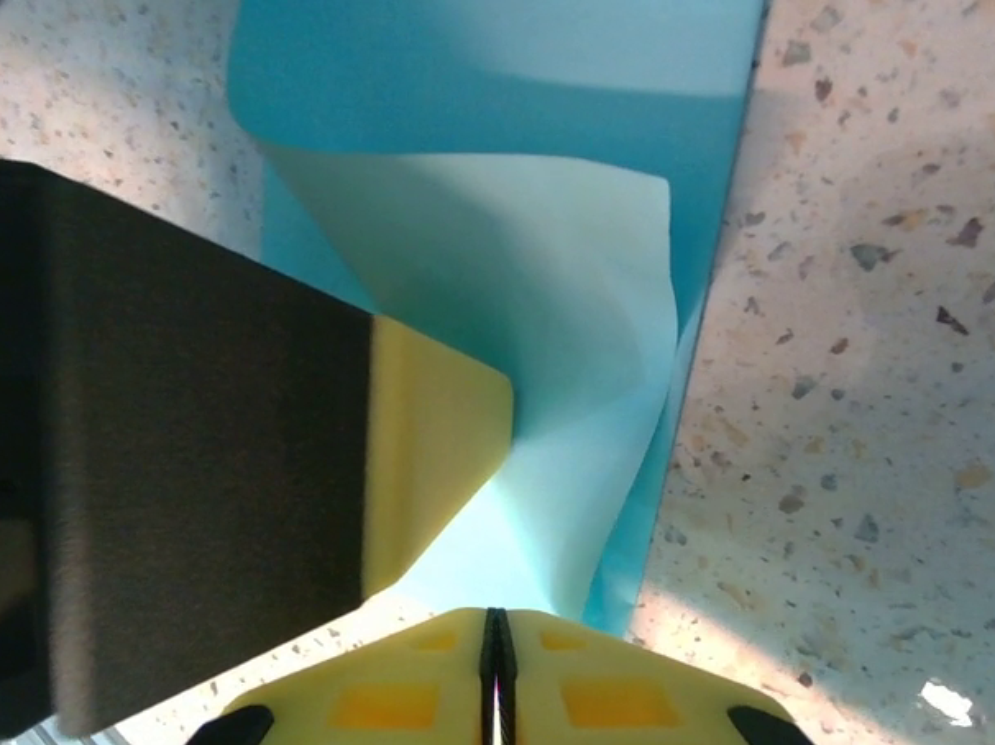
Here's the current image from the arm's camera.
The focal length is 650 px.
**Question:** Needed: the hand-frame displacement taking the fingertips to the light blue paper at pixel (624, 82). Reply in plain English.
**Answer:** You'd move 0.7 inches right, 2.9 inches up and 1.3 inches forward.

